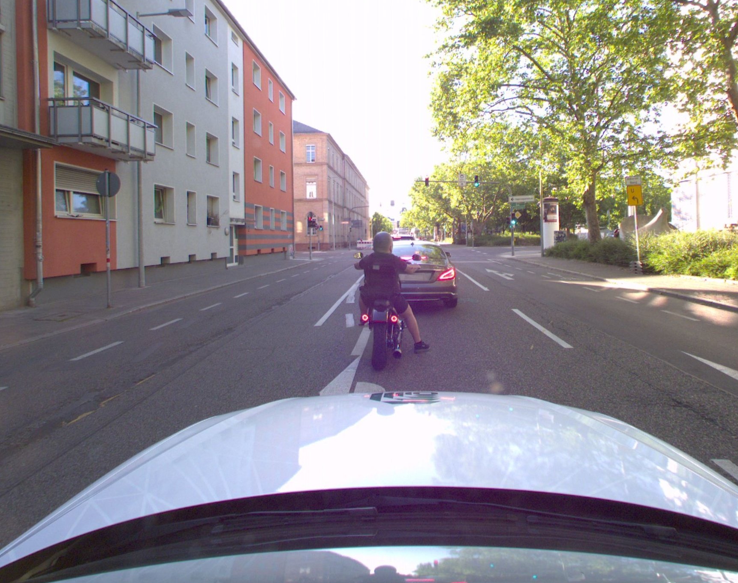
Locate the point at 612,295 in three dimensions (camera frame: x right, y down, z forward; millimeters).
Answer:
(6179, 91, 10189)

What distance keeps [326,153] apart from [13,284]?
134 feet

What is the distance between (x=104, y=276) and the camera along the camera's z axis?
12.7 metres

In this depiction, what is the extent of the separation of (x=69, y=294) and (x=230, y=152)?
1135cm

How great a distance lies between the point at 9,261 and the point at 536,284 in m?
13.3

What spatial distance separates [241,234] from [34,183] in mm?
12829

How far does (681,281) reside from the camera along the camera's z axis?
11.5 m

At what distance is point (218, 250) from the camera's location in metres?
19.4

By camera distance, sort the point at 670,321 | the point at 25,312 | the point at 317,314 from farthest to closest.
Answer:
the point at 25,312 > the point at 317,314 > the point at 670,321

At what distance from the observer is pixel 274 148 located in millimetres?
26916

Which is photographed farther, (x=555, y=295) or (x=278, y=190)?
(x=278, y=190)

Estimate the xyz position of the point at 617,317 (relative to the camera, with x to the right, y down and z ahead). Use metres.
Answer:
(4.61, 0.46, 7.50)

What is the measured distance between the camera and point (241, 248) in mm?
22800

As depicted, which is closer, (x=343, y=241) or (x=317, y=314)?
(x=317, y=314)

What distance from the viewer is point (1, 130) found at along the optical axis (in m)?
8.22

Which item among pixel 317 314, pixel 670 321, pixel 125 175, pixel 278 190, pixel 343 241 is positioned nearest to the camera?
pixel 670 321

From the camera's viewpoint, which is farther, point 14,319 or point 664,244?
point 664,244

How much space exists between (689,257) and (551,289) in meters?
4.89

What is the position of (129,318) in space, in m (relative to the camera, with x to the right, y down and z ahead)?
(-4.99, 0.51, 9.32)

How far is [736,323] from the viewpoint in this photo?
685cm

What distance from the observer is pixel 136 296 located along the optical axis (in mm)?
11915

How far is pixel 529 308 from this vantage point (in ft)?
27.9

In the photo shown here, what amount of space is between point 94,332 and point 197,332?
77.1 inches
